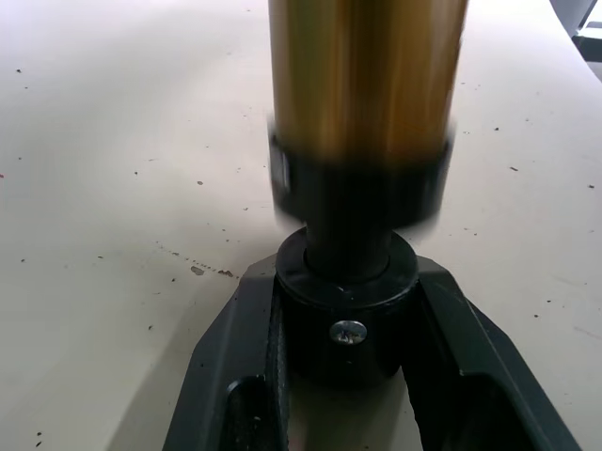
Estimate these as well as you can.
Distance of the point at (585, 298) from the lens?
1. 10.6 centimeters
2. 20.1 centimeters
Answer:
1. 10.6 centimeters
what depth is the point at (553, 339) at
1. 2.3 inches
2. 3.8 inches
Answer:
2. 3.8 inches
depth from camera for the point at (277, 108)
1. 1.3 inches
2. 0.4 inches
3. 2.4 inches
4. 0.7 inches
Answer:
3. 2.4 inches
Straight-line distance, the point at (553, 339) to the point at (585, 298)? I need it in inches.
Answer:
0.8 inches
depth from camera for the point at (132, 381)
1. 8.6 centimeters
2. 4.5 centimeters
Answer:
1. 8.6 centimeters
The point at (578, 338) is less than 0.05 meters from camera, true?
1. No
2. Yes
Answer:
1. No
